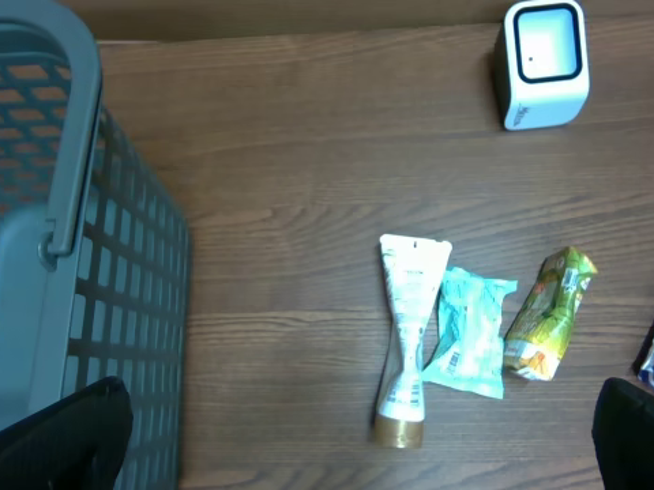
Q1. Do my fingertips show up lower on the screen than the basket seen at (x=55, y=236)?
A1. Yes.

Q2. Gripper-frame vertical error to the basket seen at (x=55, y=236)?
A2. The gripper's vertical error to the basket seen at (x=55, y=236), expressed in its own frame, is 23 mm down.

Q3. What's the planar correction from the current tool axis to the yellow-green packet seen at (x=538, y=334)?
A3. The gripper should go 177 mm right and 190 mm down.

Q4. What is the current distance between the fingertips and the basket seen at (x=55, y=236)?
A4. The basket is 207 mm away.

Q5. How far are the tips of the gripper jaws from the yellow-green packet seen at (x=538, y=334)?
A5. 377 mm from the fingertips.

